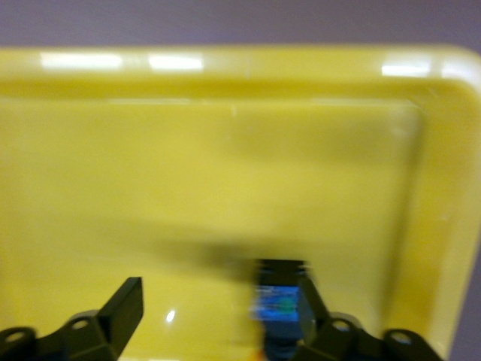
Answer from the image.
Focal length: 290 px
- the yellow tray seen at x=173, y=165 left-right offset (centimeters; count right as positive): -3
